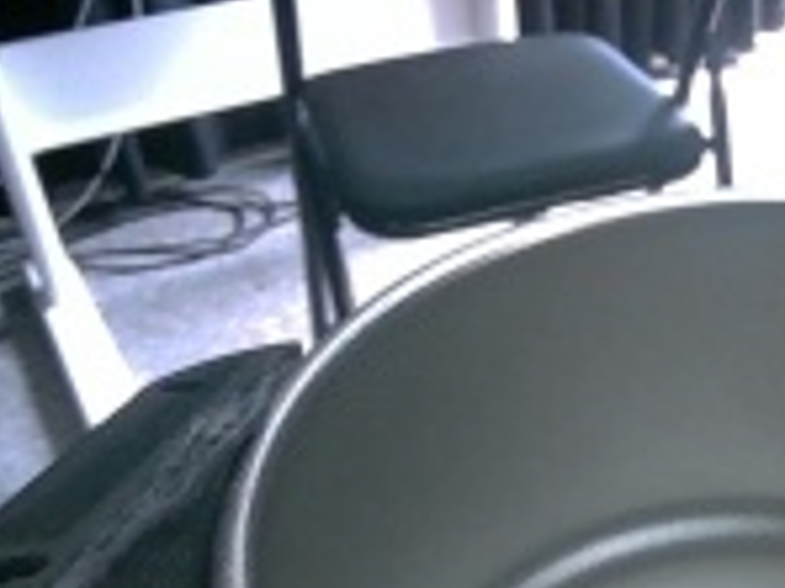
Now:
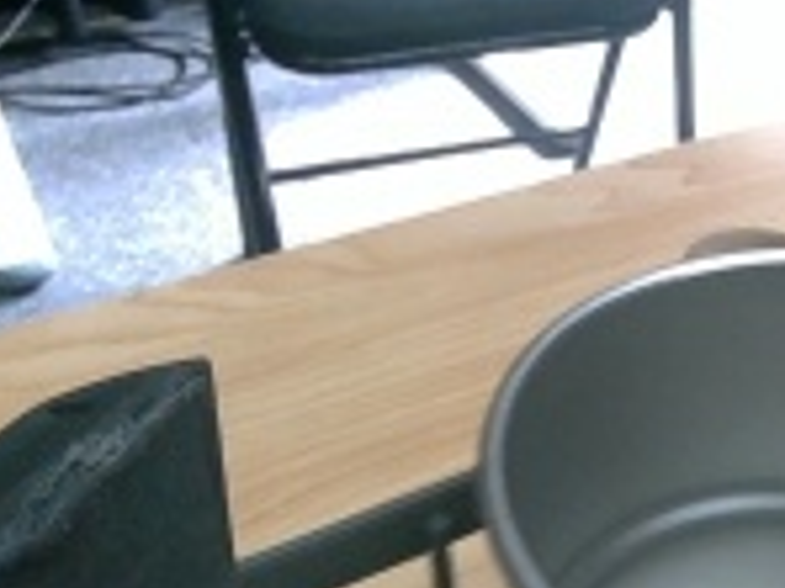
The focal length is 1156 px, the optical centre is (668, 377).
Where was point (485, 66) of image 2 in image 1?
hidden
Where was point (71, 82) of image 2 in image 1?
[139, 241]
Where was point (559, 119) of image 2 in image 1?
hidden
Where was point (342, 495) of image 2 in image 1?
out of view
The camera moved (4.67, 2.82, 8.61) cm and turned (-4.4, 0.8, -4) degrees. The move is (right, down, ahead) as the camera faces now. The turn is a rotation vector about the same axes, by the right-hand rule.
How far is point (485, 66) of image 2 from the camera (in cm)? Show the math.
Match in image 1: hidden, so can't triangulate
Depth ≈ 185.5 cm
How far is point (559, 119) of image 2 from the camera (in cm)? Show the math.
Match in image 1: hidden, so can't triangulate
Depth ≈ 173.2 cm
